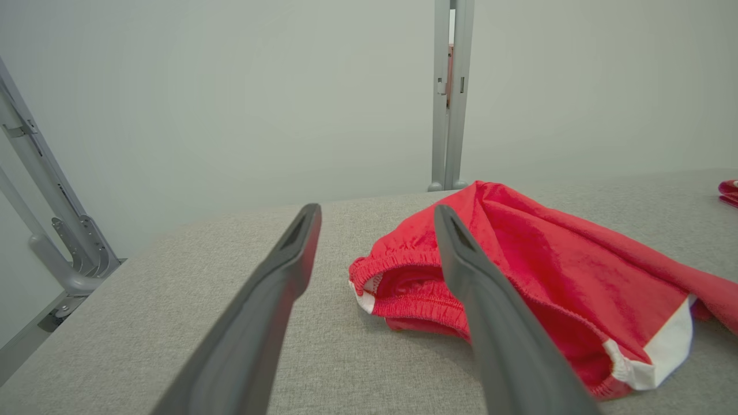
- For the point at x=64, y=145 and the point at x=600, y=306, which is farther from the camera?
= point at x=64, y=145
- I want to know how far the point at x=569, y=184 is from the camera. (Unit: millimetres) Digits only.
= 432
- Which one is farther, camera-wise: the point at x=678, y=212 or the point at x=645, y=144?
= point at x=645, y=144
